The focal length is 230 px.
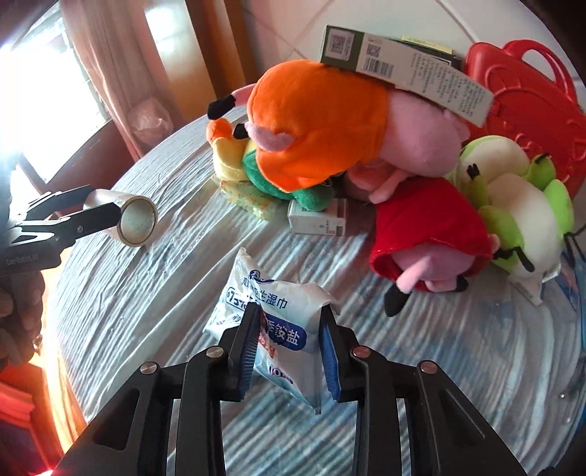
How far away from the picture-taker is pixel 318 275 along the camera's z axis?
0.633ft

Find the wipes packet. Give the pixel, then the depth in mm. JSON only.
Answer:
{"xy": [282, 322], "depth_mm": 109}

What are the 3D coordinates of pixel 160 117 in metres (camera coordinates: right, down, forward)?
(-0.683, -0.709, 0.908)

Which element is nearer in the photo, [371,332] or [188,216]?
[371,332]

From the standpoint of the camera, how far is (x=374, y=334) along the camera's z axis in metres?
0.159

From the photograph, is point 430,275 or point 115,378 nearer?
point 430,275

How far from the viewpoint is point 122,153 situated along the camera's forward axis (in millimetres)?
1050

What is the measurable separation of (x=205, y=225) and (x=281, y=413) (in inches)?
8.13

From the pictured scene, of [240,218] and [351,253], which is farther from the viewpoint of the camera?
[240,218]

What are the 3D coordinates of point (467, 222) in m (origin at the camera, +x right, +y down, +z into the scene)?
(0.117, -0.018, 0.113)

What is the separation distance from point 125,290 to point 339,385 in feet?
0.850

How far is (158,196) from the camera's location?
298 mm

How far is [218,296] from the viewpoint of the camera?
0.195 m

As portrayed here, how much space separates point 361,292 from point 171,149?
431mm

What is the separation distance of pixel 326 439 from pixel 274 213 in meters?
0.216

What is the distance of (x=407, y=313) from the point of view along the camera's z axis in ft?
0.531

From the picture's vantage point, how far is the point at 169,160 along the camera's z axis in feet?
1.173

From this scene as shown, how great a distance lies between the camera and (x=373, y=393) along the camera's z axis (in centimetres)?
5.4
